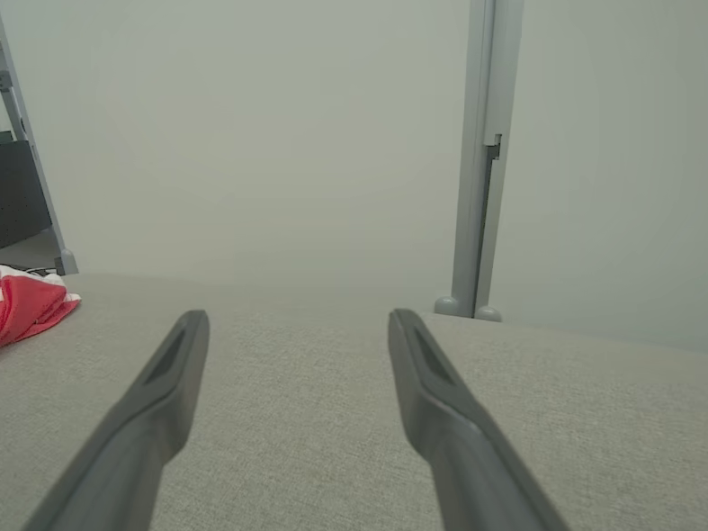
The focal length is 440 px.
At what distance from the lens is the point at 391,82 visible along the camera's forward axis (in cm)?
68.8

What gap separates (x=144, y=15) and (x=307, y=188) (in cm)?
43.6

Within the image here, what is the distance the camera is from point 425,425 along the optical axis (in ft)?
0.269

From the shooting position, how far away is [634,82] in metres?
0.581

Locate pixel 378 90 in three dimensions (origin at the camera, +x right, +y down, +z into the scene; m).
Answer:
(0.034, -0.267, 0.697)

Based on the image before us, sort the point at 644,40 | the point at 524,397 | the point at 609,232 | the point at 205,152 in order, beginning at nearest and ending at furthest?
the point at 524,397 → the point at 644,40 → the point at 609,232 → the point at 205,152

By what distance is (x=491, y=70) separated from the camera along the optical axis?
2.098ft

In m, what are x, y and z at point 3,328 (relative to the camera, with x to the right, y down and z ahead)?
(-0.326, 0.058, 0.368)

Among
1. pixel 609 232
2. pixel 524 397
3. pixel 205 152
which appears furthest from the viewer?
pixel 205 152

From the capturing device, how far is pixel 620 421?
0.973 feet

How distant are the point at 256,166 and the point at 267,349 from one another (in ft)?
1.711

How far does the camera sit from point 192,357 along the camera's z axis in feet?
0.285

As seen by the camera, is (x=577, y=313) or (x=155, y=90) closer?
(x=577, y=313)

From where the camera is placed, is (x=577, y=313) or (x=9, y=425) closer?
(x=9, y=425)

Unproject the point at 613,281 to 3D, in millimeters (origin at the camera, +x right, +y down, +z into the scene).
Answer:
(360, 23, 670)

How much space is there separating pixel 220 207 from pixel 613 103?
655mm

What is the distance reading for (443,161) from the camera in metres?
0.707

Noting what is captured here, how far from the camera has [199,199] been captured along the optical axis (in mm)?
883

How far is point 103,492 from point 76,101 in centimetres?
108.1

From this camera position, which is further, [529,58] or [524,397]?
[529,58]

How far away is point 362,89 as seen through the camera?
2.310 feet

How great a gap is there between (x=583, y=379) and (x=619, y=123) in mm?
401
